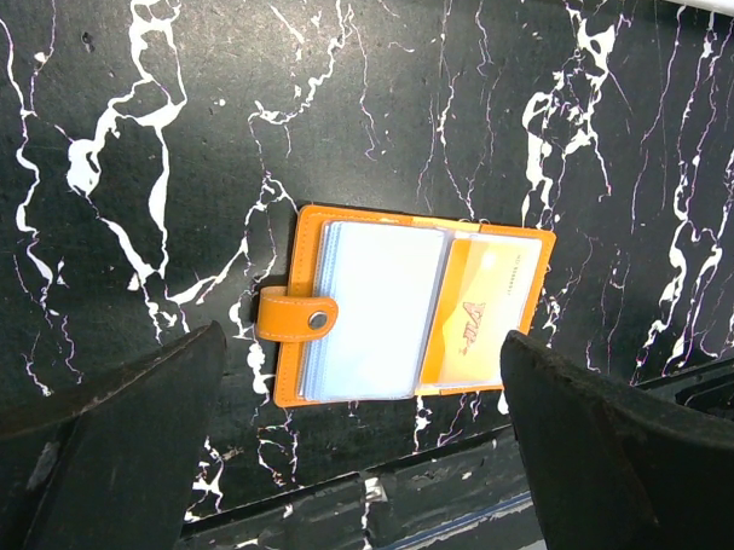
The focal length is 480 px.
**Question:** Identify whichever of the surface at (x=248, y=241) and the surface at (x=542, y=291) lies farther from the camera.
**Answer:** The surface at (x=542, y=291).

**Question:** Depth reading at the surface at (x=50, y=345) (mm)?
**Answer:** 191 mm.

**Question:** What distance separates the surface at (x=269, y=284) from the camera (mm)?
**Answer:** 222 mm.

